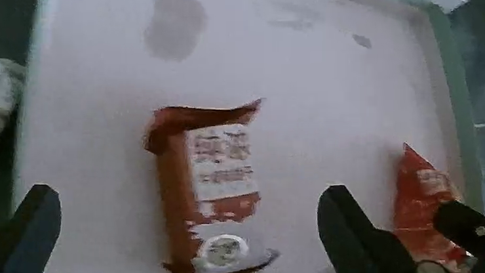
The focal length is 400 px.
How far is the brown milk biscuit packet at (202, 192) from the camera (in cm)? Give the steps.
Real size ≈ 4.2 cm
Edges: (161, 197), (257, 186)
Apparent size = √((257 − 161)² + (197 − 186)²) = 97 px
Distance = focal length × real size ÷ apparent size = 400 × 4.2 ÷ 97 = 17.3 cm
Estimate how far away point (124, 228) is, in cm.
17.2
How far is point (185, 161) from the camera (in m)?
0.167
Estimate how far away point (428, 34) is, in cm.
29.2
